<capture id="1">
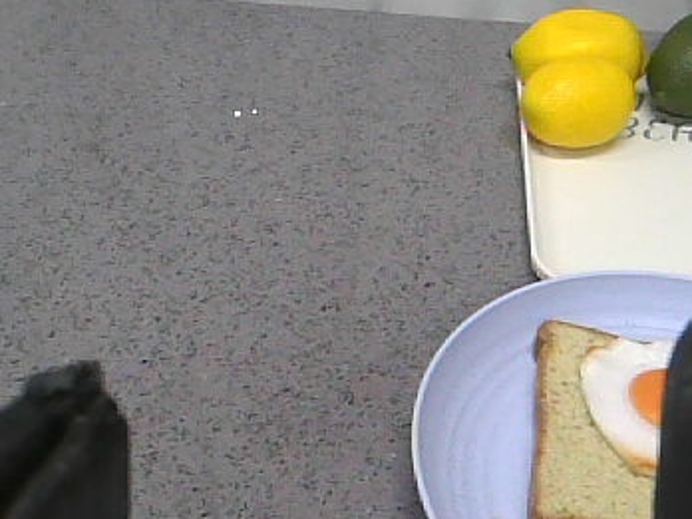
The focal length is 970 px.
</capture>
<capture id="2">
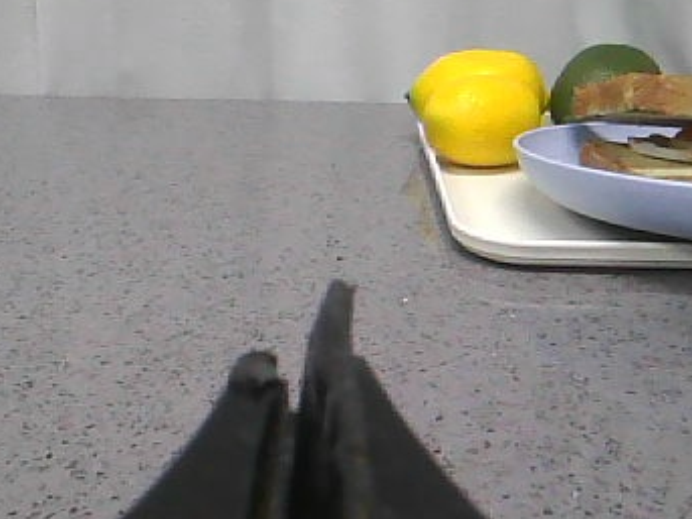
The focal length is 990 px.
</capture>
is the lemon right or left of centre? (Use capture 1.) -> right
